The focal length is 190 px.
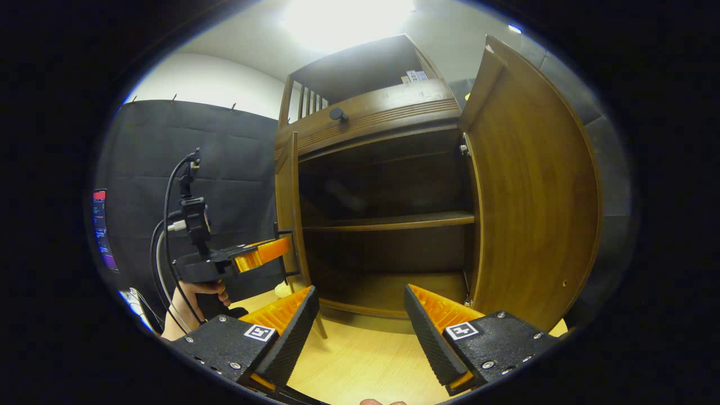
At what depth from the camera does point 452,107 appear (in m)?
0.277

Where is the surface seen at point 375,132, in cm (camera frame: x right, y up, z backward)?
(3.1, 18.4, -36.2)

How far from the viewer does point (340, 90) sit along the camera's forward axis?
0.779 metres

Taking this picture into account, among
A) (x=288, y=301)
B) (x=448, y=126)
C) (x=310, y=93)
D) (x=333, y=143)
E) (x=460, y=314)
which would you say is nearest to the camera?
(x=460, y=314)

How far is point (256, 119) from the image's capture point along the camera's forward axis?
124.8cm

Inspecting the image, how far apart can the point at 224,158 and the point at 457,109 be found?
1427 mm

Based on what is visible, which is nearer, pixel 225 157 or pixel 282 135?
pixel 282 135

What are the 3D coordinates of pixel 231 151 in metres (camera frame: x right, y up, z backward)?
(-0.992, 0.481, -1.057)

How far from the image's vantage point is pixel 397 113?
336 mm

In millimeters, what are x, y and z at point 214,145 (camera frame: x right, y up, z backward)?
(-1097, 523, -937)

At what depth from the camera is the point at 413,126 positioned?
32.5cm

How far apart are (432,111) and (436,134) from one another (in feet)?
0.188

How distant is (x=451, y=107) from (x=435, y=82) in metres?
0.096

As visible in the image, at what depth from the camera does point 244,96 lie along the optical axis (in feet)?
3.759

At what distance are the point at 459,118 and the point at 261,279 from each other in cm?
145.9

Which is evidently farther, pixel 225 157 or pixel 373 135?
pixel 225 157

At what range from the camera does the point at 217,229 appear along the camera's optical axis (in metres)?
0.932

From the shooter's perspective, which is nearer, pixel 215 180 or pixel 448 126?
pixel 448 126

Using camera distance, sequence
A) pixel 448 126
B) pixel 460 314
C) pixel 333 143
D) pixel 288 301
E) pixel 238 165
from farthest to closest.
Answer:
pixel 238 165
pixel 333 143
pixel 448 126
pixel 288 301
pixel 460 314

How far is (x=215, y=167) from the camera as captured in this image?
3.111 feet

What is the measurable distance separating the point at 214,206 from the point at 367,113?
3.899 feet

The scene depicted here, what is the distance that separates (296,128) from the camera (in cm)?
47.9

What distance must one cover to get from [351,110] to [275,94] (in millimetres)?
1816
